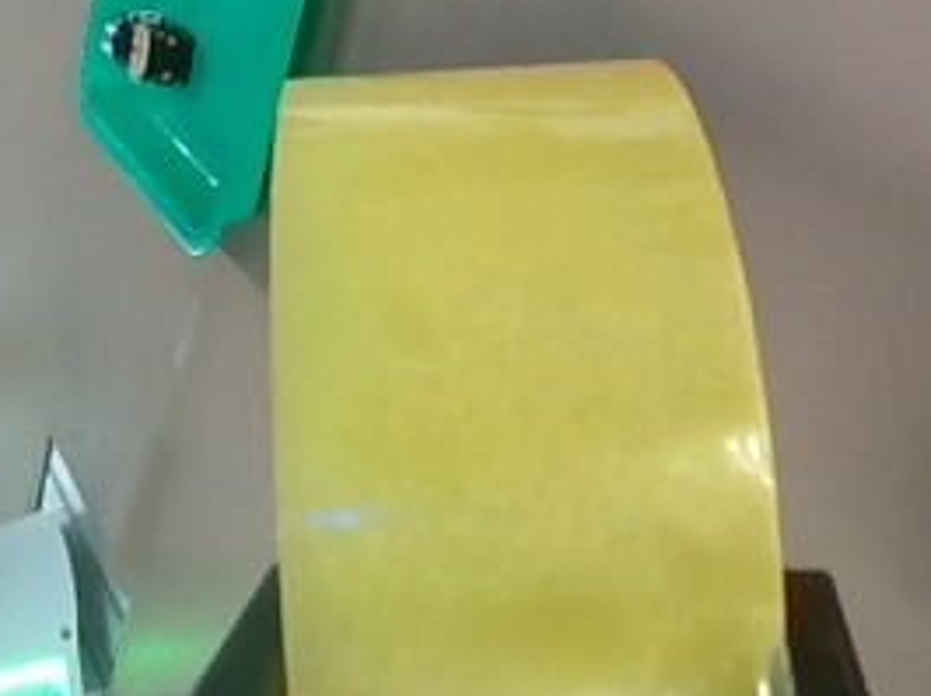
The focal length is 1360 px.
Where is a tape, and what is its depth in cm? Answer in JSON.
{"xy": [526, 519], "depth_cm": 13.3}
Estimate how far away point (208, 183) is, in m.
0.783
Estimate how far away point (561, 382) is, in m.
0.137
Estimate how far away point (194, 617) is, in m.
0.791
